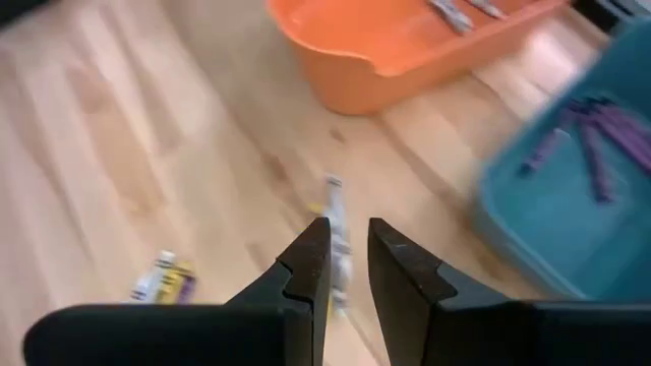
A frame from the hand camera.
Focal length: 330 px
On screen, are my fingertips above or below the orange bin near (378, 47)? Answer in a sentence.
In the photo, the fingertips are below the orange bin near (378, 47).
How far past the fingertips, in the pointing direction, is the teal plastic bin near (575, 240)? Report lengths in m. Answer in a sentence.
Depth-wise, along the approach, the teal plastic bin near (575, 240) lies in front of the fingers by 0.136 metres.
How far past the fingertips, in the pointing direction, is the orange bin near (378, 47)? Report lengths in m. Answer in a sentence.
Depth-wise, along the approach, the orange bin near (378, 47) lies in front of the fingers by 0.272 metres.
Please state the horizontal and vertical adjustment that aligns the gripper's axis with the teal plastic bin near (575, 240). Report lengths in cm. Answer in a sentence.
To center the teal plastic bin near (575, 240) on the tool axis, the gripper moves 19.2 centimetres right and 8.2 centimetres down.
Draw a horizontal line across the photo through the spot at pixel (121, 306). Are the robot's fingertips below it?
No.
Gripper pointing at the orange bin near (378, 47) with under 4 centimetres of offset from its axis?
No.
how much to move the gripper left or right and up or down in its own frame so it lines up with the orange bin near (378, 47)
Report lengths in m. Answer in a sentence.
To center the orange bin near (378, 47) on the tool axis, the gripper moves 0.045 metres right and 0.066 metres up.
